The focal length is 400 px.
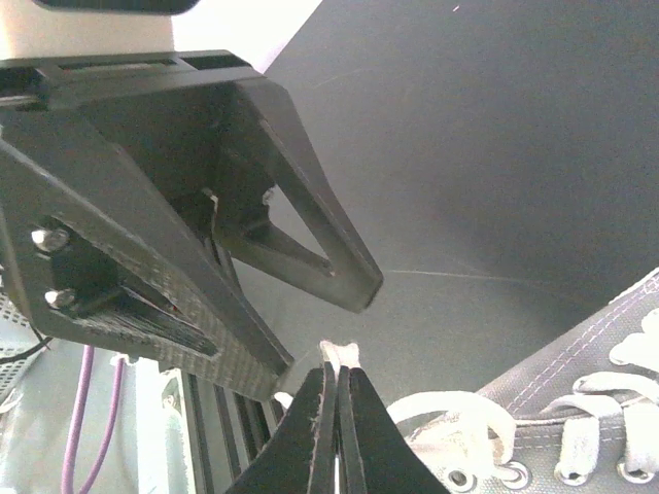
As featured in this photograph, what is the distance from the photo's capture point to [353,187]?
0.333 metres

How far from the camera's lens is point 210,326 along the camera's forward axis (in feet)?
0.293

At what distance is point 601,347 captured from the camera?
0.446 feet

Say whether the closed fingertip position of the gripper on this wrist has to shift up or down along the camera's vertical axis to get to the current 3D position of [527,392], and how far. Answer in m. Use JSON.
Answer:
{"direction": "down", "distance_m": 0.019}

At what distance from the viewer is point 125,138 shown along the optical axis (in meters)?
0.108

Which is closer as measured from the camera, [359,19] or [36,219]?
[36,219]

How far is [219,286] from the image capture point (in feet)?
0.295

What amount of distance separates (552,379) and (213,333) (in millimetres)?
120

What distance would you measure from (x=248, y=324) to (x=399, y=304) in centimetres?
17.6

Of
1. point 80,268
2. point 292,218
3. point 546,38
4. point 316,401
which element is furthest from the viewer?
point 292,218

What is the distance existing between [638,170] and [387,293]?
14.8 cm

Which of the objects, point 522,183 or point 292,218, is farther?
point 292,218

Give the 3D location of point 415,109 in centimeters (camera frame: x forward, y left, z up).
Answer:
(32.5, -7.3, 11.2)

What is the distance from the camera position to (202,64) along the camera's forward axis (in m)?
0.136

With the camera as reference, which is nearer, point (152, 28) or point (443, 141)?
point (152, 28)

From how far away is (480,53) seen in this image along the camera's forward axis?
0.303 meters

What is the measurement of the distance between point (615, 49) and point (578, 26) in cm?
3.7

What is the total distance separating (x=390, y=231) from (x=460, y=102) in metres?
0.109

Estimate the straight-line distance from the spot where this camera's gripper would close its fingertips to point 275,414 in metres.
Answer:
0.210

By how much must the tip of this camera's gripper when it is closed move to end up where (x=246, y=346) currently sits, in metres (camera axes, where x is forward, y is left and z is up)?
(-0.008, 0.020, 0.012)

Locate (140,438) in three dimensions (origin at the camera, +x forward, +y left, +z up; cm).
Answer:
(37.4, 17.3, -17.9)

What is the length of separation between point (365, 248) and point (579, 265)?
0.132 meters

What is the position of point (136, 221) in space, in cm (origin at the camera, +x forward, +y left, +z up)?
(8.5, 4.0, 0.6)

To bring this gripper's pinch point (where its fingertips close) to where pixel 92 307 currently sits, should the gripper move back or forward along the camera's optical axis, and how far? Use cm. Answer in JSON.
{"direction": "forward", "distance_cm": 1.9}

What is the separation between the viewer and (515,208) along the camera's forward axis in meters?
0.228

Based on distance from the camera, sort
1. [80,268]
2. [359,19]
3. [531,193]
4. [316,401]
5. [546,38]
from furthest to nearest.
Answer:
1. [359,19]
2. [546,38]
3. [531,193]
4. [80,268]
5. [316,401]

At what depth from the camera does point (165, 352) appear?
104 mm
